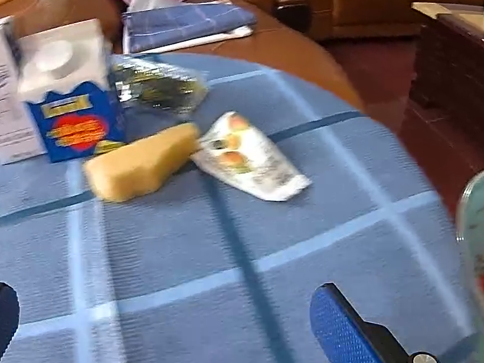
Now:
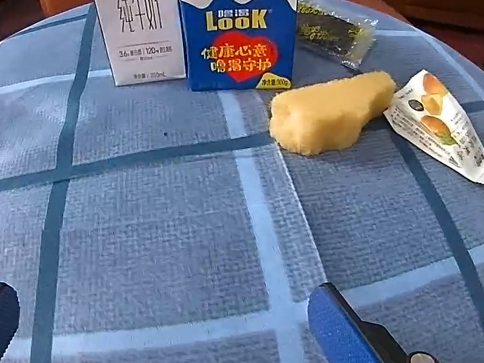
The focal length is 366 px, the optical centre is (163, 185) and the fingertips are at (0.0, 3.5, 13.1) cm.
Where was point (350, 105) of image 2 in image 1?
[142, 160]
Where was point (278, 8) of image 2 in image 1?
[94, 91]
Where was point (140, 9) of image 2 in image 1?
[3, 107]
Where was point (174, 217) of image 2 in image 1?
[22, 257]
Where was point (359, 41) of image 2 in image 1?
[195, 93]
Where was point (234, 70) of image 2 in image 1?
[76, 143]
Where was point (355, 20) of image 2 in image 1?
[192, 76]
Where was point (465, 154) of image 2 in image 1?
[263, 178]
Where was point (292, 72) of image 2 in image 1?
[125, 136]
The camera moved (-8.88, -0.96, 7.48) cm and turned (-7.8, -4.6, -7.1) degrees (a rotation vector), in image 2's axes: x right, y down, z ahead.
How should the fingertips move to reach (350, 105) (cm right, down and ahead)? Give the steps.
Same point in image 1: (142, 160)
Lens distortion: too large to triangulate
Estimated depth ~ 17.4 cm
Right of the camera ~ 10.0 cm
Down from the camera ~ -4.3 cm
From the fingertips = (right, down, depth) - fingertips = (10.0, -4.3, 17.4) - (0.0, 3.5, 13.1) = (10.0, -7.8, 4.3) cm
Is that point where the fingertips would close? no
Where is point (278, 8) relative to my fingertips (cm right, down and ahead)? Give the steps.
Same point in image 1: (94, 91)
Lens distortion: too large to triangulate
Estimated depth ~ 19.2 cm
Right of the camera ~ 6.8 cm
Down from the camera ~ -10.6 cm
From the fingertips = (right, down, depth) - fingertips = (6.8, -10.6, 19.2) - (0.0, 3.5, 13.1) = (6.8, -14.1, 6.1) cm
Is that point where the fingertips would close? no
